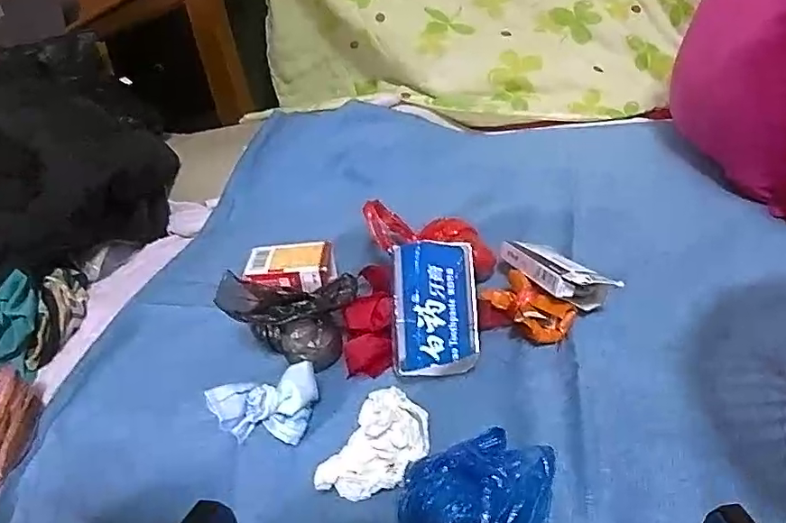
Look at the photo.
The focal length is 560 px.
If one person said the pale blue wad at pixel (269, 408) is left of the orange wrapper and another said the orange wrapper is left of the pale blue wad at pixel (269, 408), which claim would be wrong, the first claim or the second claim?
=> The second claim
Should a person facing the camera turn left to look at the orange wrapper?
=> Yes
